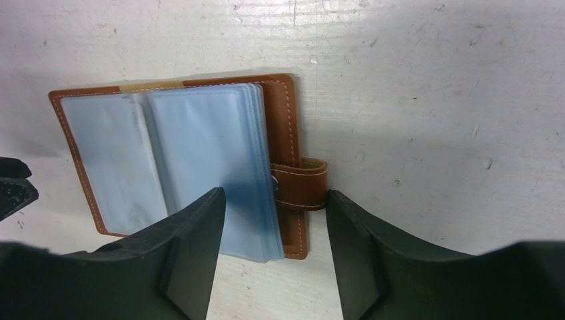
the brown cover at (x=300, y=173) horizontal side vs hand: right
